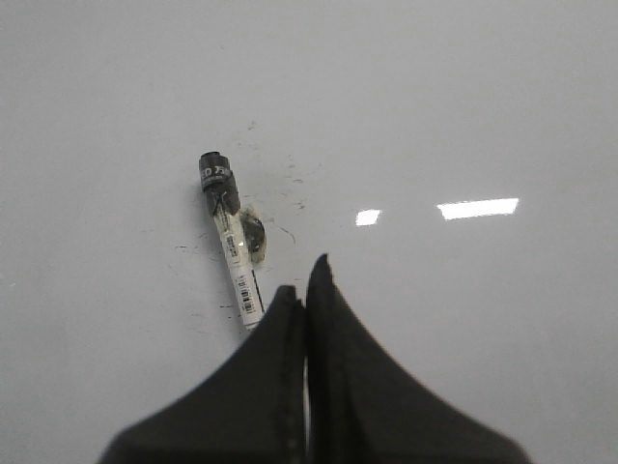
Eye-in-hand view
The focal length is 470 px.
Check: the spot at 263,18 nearer than 170 mm to camera? -> Nope
Check: the spot at 62,217 nearer than 200 mm to camera? -> Nope
Check: the spot at 364,439 nearer than 100 mm to camera? -> Yep
Check: the spot at 254,282 nearer than 200 mm to camera? -> Nope
Check: the spot at 367,336 nearer than 40 mm to camera? -> Nope
Check: the spot at 144,169 nearer than 150 mm to camera? -> Nope
